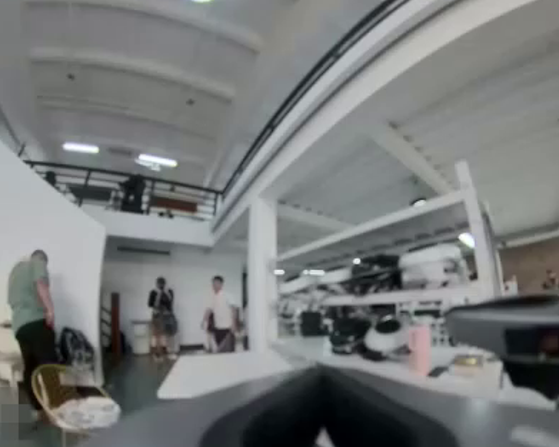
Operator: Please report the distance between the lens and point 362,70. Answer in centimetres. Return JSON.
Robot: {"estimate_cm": 133.2}
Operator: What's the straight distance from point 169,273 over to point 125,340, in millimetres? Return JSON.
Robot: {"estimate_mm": 1802}
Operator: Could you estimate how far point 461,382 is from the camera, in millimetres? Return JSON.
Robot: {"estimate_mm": 548}
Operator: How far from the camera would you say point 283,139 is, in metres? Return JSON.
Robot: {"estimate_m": 2.081}
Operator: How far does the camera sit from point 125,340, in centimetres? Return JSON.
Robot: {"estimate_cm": 386.3}
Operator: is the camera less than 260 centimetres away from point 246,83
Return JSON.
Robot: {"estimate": false}
